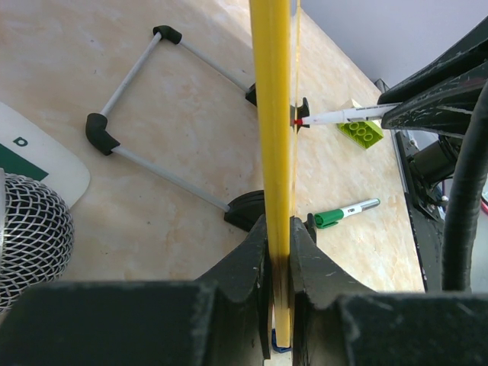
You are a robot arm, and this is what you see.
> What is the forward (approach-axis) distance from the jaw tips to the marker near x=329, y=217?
The axial distance from the jaws to the marker near x=329, y=217 is 9.0 cm.
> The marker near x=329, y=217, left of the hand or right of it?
With respect to the fingers, the marker near x=329, y=217 is located on the right.
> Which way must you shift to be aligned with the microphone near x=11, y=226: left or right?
To grasp the microphone near x=11, y=226, the jaws have to slide left.
